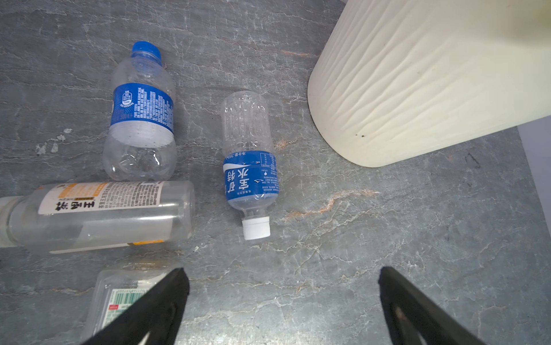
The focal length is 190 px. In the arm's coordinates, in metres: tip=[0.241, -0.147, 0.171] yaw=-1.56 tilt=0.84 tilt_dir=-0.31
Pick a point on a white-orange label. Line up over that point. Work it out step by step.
White-orange label: pixel (67, 198)
Where the gripper would land: (234, 255)
Gap right in the picture ≈ -0.146 m
Gap up in the picture ≈ 0.050 m
Picture right, in the arm's axes = (cos(yaw), sin(yaw)) = (cos(-1.56), sin(-1.56)) = (0.011, -1.000)
Picture up, in the arm's axes = (-sin(yaw), cos(yaw)) = (1.000, 0.011)
Move = gap right · picture right + gap up · picture up = -0.146 · (0.011, -1.000) + 0.050 · (1.000, 0.011) = (0.048, 0.147) m
New position = tip + move = (0.241, -0.147) + (0.048, 0.147) = (0.289, 0.000) m
Distance to move = √(0.048² + 0.147²) = 0.155 m
Lined up before the move (within 0.02 m)? 0.155 ≥ 0.02, so no
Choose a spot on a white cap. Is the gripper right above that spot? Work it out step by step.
White cap: pixel (257, 225)
Where the gripper would land: (234, 255)
Gap right in the picture ≈ 0.017 m
Gap up in the picture ≈ 0.032 m
Picture right, in the arm's axes = (cos(yaw), sin(yaw)) = (cos(-1.56), sin(-1.56)) = (0.011, -1.000)
Picture up, in the arm's axes = (-sin(yaw), cos(yaw)) = (1.000, 0.011)
Move = gap right · picture right + gap up · picture up = 0.017 · (0.011, -1.000) + 0.032 · (1.000, 0.011) = (0.032, -0.017) m
New position = tip + move = (0.241, -0.147) + (0.032, -0.017) = (0.273, -0.164) m
Distance to move = √(0.032² + (-0.017)²) = 0.036 m
Lined up (within 0.02 m)? 0.036 ≥ 0.02, so no
